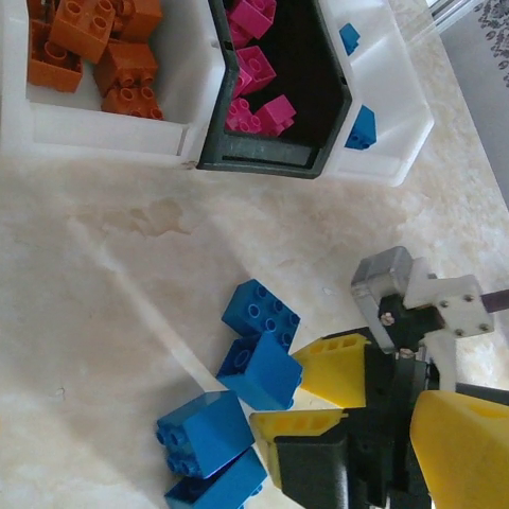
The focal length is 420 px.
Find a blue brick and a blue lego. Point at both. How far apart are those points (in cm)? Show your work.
Blue brick: pixel (206, 432), depth ~ 22.3 cm
Blue lego: pixel (253, 312), depth ~ 28.0 cm
Difference across the image ~ 6.6 cm
Depth difference = 28.0 - 22.3 = 5.7 cm
Straight-line distance = sqrt(difference across the image**2 + depth difference**2) = sqrt(6.6**2 + 5.7**2) = 8.7 cm
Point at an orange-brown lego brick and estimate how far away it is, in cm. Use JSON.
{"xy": [55, 68], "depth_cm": 25.1}
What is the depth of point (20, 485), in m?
0.198
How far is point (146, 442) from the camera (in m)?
0.235
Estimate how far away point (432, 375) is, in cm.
20.3
